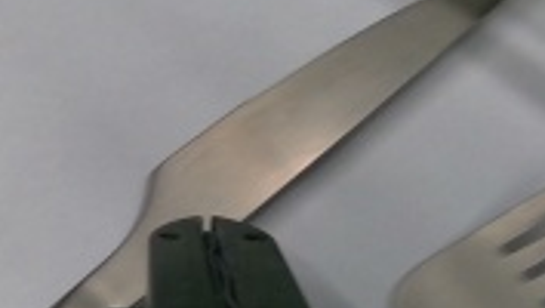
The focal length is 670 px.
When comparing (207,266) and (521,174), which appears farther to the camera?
(521,174)

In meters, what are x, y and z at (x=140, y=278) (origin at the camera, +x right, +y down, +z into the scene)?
(-0.025, 0.024, 0.124)

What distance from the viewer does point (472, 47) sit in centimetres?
15.9

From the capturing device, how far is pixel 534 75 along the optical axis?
0.157 meters

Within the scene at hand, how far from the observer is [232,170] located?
0.136 metres

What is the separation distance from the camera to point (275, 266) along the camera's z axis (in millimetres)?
89

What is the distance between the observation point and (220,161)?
0.137 m

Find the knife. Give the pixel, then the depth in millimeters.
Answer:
(226, 177), 135 millimeters

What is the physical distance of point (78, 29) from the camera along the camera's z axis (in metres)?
0.156

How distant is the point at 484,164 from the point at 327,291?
4.2 centimetres

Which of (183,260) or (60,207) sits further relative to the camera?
(60,207)

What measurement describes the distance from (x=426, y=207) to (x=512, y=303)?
2.3 centimetres

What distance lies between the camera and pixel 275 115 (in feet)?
0.468

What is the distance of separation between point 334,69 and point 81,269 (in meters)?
0.067

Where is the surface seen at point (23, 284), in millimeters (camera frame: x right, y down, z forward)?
(-49, 26, 124)

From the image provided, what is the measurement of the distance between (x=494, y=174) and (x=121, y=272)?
0.076 metres

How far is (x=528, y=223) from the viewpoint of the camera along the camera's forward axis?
13.8 cm

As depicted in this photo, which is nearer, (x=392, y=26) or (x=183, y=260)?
(x=183, y=260)
